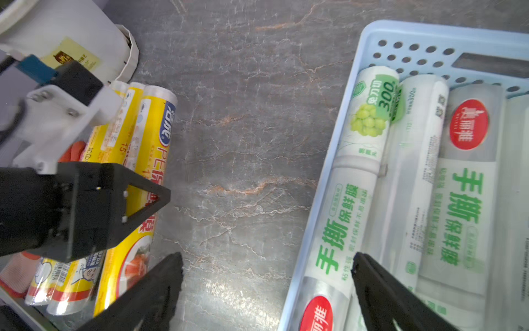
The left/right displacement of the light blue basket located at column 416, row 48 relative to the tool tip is 15.3 cm right.
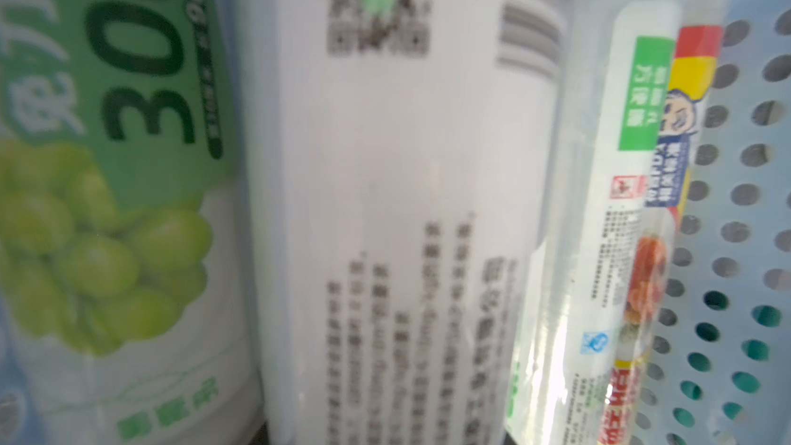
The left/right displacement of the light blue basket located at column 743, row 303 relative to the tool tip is 15.7 cm right.
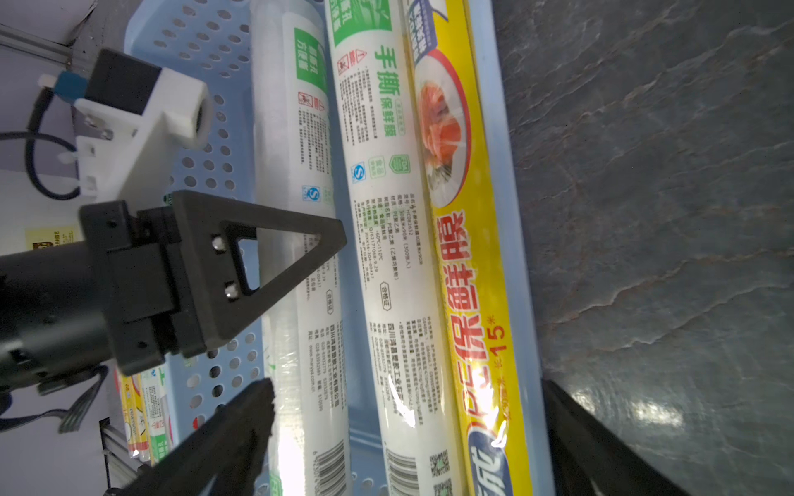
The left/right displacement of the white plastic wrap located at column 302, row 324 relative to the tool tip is 5.2 cm left.
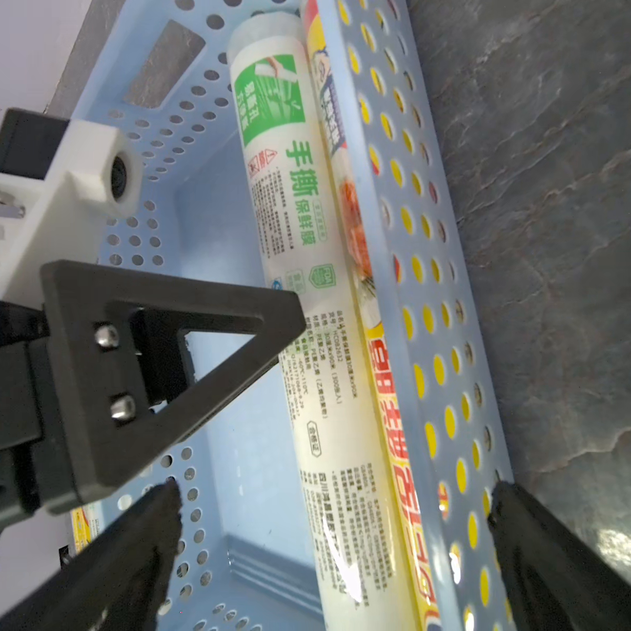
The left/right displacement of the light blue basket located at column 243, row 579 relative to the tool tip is 6.7 cm left.
